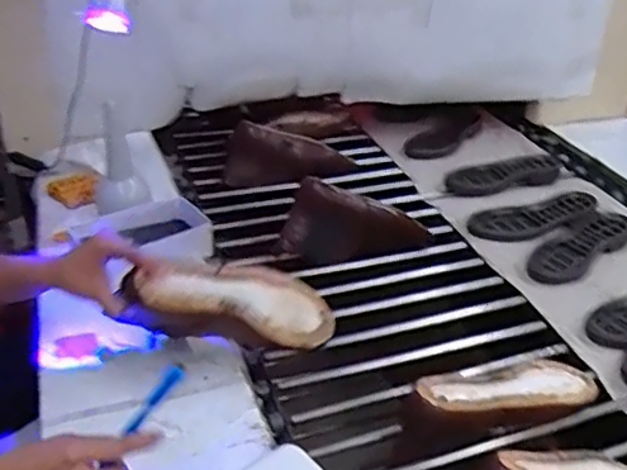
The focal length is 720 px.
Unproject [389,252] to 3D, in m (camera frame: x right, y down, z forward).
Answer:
(0.128, 0.029, 1.201)

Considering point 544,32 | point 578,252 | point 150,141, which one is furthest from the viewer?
point 544,32

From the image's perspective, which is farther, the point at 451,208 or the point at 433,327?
the point at 451,208

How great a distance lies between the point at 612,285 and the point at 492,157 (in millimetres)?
547

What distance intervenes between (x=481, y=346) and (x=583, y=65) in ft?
3.099

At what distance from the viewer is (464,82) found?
1.584 m

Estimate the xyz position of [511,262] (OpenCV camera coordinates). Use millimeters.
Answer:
(331, 46, 1189)

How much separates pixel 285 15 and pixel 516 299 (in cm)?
67.1

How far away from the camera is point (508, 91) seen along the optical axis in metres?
1.645

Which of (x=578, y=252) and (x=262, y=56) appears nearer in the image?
(x=578, y=252)

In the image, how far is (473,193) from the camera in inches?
55.67

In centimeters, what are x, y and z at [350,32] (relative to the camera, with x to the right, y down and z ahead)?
(7.3, -39.8, 140.4)

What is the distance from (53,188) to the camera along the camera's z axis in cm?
124.0

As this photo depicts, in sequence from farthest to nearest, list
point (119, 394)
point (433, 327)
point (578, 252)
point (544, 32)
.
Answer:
point (544, 32) > point (578, 252) > point (433, 327) > point (119, 394)

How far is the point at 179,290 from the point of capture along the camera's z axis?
803 mm

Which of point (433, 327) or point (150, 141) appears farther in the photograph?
point (150, 141)

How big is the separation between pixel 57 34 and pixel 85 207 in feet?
0.970

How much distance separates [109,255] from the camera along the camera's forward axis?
33.51 inches

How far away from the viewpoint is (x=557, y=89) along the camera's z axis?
168.4 cm

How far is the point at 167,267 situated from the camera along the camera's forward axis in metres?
0.808

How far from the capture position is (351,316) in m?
1.041

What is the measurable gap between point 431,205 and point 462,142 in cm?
32.0

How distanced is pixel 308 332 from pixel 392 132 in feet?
2.803
